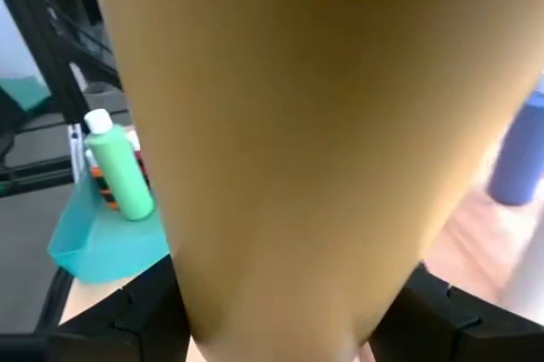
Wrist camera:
Does the teal bin near (106, 248) need to be pushed right or left to be horizontally centred in the photo?
Right.
I'm curious, is the green bottle wider than 2 centimetres?
Yes.
Answer up or down. In the frame, which way is the teal bin near (106, 248) from the green bottle?
Down.
